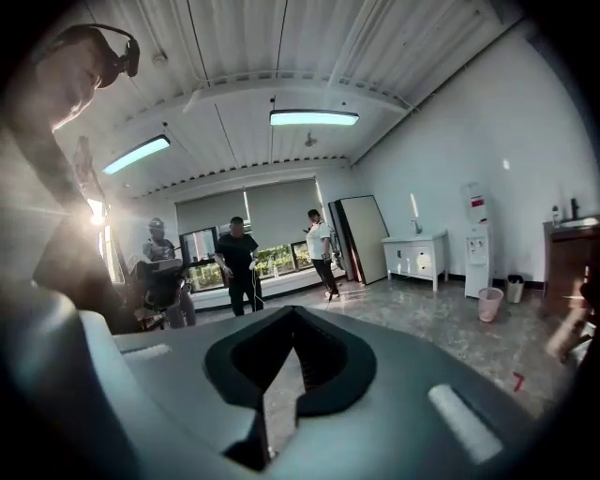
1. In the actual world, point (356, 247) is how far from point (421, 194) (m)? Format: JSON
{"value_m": 1.57}
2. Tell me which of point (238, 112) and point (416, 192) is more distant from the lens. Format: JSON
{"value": "point (416, 192)"}
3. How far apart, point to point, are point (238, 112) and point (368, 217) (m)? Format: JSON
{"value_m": 3.12}
